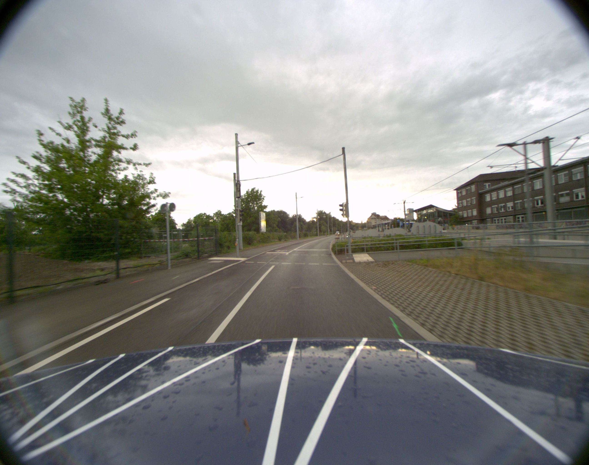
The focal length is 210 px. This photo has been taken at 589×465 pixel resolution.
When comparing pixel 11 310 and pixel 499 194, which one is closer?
pixel 11 310

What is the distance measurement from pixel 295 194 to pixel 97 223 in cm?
3610

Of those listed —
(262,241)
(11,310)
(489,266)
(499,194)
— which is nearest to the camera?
(11,310)

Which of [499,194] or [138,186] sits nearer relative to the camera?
[138,186]

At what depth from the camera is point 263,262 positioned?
11.8 metres

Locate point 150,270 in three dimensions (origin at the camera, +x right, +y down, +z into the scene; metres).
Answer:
(-6.68, 1.65, 9.55)

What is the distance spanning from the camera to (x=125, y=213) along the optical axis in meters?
14.7

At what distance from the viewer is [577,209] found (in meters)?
38.3

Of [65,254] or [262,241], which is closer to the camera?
[65,254]

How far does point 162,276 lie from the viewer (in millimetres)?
8059

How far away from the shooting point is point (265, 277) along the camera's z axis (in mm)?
7890

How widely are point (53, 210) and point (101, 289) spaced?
12.9 metres

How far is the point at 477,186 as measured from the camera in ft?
212

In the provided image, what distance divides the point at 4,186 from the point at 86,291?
52.2ft

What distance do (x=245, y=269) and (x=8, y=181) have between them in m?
19.1

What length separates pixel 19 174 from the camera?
15.0 m

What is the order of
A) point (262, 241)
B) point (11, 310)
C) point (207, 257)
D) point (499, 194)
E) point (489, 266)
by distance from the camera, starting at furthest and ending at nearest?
point (499, 194), point (262, 241), point (207, 257), point (489, 266), point (11, 310)

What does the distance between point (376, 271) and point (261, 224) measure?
153ft

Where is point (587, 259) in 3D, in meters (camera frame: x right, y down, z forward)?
(8.85, 0.76, 6.28)

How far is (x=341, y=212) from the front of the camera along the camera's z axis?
12011 mm

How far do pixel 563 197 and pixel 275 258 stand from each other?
61.2 meters

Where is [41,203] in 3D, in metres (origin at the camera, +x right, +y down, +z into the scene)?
(-16.63, -2.03, 13.52)

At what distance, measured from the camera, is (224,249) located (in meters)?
16.2
